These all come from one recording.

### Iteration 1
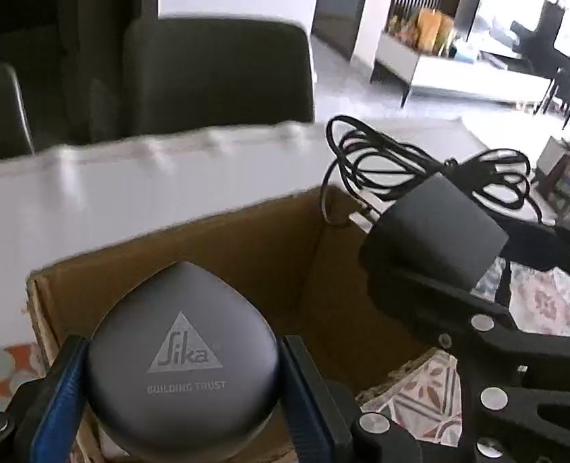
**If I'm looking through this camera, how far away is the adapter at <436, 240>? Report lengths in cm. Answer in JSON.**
{"estimate_cm": 13.7}

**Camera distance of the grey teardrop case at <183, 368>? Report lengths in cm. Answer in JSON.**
{"estimate_cm": 9.8}

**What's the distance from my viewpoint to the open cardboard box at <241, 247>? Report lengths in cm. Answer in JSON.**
{"estimate_cm": 29.4}


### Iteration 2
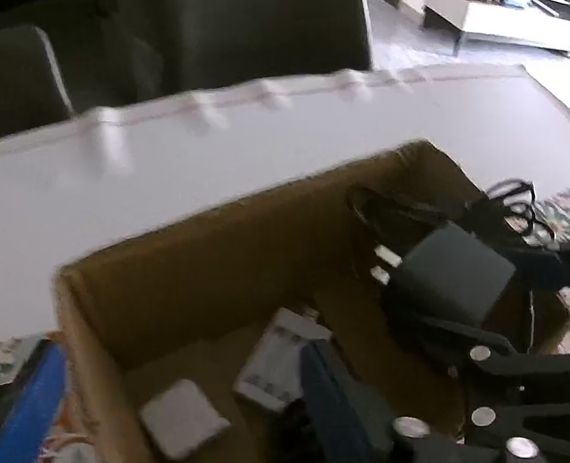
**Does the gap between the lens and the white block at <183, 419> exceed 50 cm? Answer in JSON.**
{"estimate": false}

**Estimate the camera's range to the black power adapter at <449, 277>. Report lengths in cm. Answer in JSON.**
{"estimate_cm": 16.3}

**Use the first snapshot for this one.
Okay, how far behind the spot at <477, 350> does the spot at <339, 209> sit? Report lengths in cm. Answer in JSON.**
{"estimate_cm": 22.3}

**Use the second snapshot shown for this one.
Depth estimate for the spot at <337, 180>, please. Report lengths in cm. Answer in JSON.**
{"estimate_cm": 23.4}

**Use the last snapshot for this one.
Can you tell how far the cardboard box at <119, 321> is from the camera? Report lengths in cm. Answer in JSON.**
{"estimate_cm": 22.5}

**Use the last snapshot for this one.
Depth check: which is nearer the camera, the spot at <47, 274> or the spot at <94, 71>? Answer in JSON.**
{"estimate": "spot at <47, 274>"}

